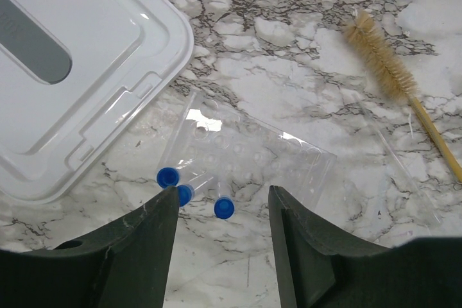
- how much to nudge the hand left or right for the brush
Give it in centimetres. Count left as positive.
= -12.1
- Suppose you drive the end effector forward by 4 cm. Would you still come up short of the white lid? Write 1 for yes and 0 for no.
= 1
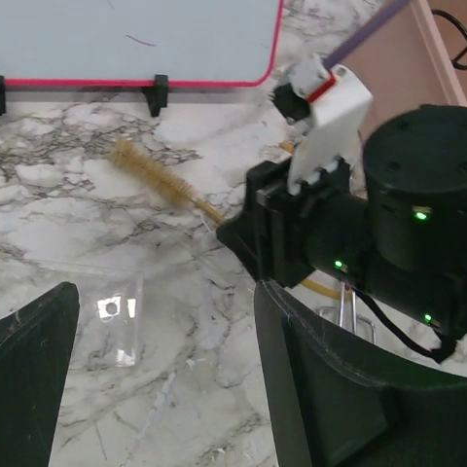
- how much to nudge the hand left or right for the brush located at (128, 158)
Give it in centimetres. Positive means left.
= +4.7
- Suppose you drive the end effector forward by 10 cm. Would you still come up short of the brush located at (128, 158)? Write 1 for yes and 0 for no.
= 1
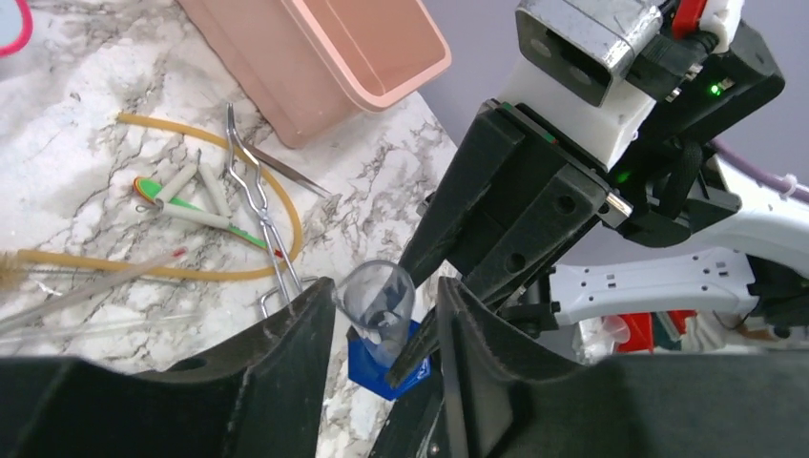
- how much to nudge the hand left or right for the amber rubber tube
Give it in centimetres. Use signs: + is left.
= +24.7
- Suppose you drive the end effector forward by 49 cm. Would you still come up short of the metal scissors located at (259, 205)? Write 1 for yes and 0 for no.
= 0
